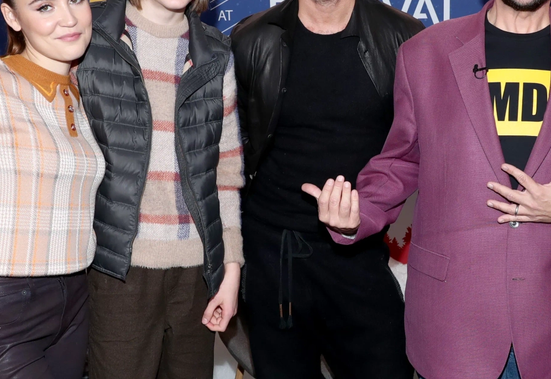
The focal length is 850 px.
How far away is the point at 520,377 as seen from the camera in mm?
2415

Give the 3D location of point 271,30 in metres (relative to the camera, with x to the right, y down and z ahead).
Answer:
(-0.01, -0.52, 2.80)

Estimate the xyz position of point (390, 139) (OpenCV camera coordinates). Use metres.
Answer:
(0.35, -0.15, 2.59)

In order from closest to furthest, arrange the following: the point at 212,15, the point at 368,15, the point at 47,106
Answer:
the point at 47,106 → the point at 368,15 → the point at 212,15

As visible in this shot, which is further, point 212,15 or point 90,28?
point 212,15

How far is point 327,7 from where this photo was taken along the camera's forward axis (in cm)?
280

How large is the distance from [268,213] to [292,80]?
0.45 metres

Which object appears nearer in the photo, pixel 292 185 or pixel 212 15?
pixel 292 185

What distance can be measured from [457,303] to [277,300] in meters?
0.71

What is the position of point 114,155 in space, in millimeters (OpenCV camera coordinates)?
(-457, -96, 2513)

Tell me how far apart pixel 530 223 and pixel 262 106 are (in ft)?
3.16

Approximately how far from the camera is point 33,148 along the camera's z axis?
90.7 inches

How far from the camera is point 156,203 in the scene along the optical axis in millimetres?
2578

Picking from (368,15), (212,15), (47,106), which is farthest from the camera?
(212,15)

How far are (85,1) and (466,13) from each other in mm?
1735

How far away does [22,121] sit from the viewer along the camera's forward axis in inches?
90.7

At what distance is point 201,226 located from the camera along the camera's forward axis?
260 centimetres

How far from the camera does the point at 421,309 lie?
98.1 inches

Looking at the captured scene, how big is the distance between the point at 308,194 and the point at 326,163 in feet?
0.45

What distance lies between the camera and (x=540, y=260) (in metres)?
2.32

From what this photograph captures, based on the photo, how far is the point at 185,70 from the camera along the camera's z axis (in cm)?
264

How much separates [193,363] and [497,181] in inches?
44.9
